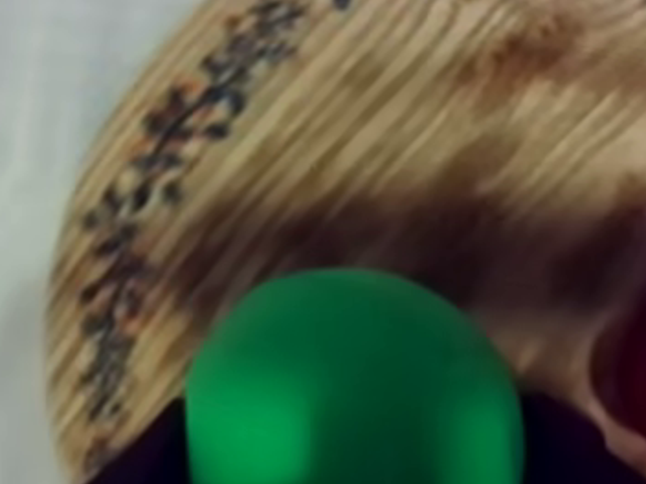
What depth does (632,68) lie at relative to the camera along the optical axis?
18.3cm

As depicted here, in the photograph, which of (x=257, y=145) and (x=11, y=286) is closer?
(x=257, y=145)

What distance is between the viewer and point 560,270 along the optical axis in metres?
0.20

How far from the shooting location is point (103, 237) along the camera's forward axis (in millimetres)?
221

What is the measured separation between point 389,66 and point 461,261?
60mm

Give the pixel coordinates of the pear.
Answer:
[351, 417]

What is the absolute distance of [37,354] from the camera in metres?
0.24

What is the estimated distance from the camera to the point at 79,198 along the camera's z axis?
0.22 metres

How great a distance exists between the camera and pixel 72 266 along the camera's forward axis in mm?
224

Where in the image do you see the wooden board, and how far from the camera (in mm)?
(456,109), 197 mm

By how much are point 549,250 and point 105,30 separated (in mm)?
159

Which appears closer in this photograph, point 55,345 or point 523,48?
point 523,48

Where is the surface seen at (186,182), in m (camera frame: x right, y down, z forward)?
(-0.042, -0.018, 0.214)

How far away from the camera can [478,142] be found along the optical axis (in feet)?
0.65

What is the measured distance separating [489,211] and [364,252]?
39mm

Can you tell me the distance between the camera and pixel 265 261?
0.22 metres

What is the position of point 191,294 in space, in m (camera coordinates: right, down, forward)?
(-0.041, 0.016, 0.220)

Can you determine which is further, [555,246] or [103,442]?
[103,442]

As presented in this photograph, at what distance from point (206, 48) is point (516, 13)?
0.298ft
